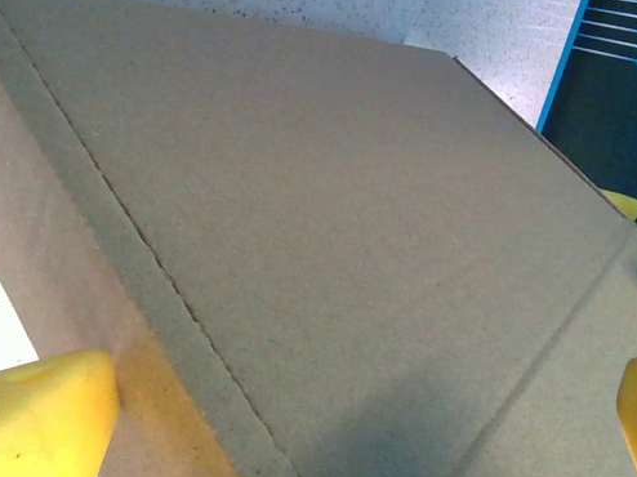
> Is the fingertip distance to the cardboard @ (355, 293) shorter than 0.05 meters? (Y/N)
Y
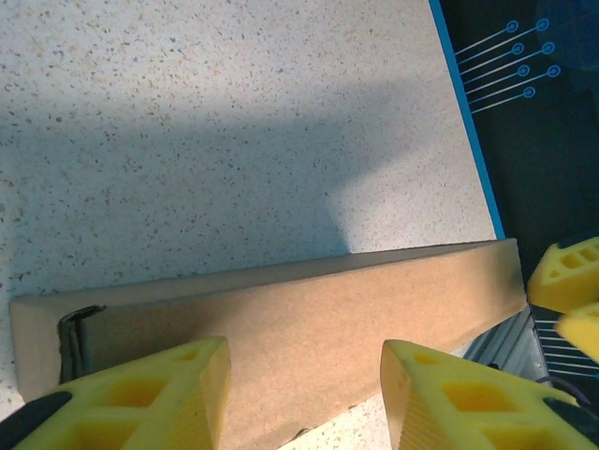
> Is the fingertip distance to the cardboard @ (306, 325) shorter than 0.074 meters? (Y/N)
Y
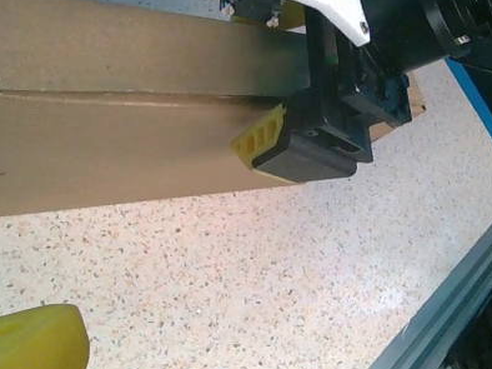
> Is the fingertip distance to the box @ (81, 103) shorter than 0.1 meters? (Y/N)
N
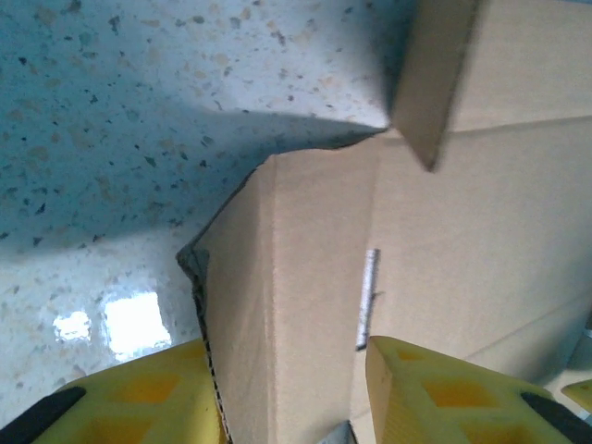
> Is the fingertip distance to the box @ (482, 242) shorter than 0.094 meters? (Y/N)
N
